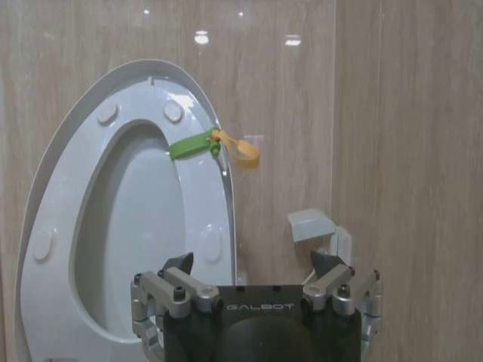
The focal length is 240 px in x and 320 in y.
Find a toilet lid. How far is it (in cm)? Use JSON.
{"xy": [115, 209], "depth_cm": 49.0}
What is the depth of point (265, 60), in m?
0.75
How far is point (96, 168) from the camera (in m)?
0.46
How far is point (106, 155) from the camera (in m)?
0.47
